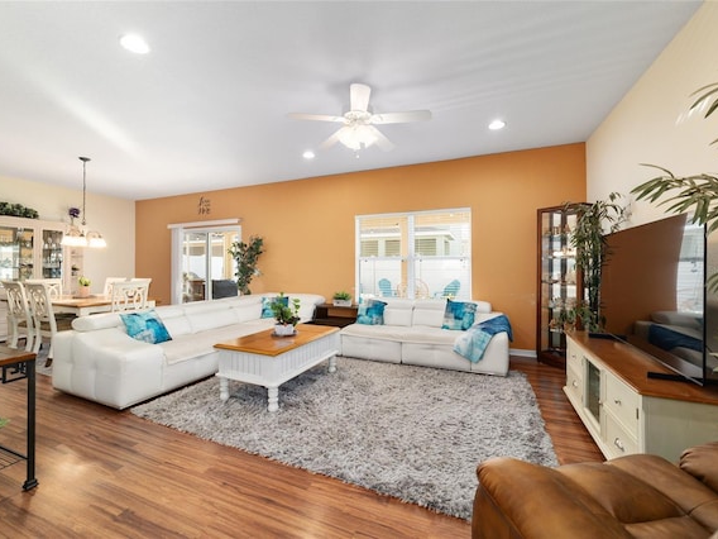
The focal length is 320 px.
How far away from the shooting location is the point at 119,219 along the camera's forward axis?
698cm

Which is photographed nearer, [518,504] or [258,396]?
[518,504]

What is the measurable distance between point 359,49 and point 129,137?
10.3 ft

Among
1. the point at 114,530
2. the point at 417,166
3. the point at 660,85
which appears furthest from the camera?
the point at 417,166

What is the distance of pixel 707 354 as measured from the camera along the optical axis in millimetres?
1701

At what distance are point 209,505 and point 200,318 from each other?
2866 mm

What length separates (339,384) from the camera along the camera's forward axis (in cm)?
333

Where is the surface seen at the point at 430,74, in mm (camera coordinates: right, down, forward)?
(574, -1587, 2660)

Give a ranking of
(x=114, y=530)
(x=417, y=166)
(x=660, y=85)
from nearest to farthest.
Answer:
(x=114, y=530)
(x=660, y=85)
(x=417, y=166)

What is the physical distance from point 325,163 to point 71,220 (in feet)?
17.0

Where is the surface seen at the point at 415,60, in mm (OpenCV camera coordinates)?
(421, -1588, 2481)

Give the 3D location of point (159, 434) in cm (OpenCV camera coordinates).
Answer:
(-148, 122, 235)

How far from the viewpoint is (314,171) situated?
5.34 meters

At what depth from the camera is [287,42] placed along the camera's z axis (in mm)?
2256

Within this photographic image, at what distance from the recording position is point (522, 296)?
176 inches

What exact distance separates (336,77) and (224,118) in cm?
144

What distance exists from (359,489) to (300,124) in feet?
11.1

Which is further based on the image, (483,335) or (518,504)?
(483,335)

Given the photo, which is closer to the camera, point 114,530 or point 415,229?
point 114,530

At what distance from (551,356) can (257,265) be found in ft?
16.1

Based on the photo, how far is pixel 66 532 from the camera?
1480 millimetres

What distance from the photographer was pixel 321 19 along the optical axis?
207 centimetres

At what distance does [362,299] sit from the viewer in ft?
17.5
